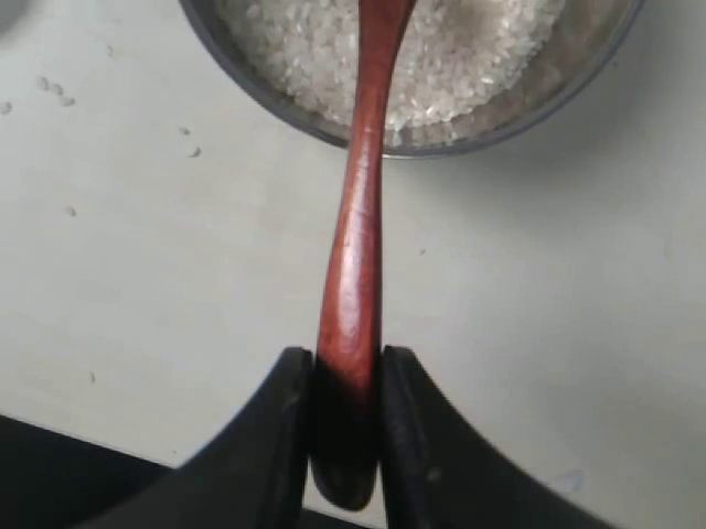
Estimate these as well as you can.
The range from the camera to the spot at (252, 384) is 227 millimetres.
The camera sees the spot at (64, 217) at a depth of 210 millimetres.
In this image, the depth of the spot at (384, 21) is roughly 111 millimetres.
